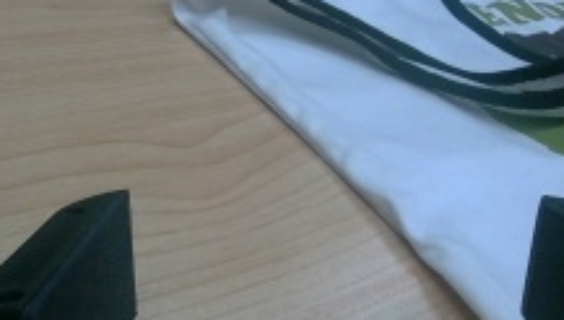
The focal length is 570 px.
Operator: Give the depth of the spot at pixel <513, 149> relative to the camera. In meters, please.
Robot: About 0.212 m.
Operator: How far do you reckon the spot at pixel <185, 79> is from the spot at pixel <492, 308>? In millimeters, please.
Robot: About 138 mm.
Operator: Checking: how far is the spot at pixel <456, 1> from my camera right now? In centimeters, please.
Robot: About 30.0 cm.
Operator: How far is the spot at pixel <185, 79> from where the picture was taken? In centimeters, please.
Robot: About 22.2 cm.
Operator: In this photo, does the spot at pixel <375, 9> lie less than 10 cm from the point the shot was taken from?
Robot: Nope.
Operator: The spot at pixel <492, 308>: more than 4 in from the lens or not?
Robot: Yep.
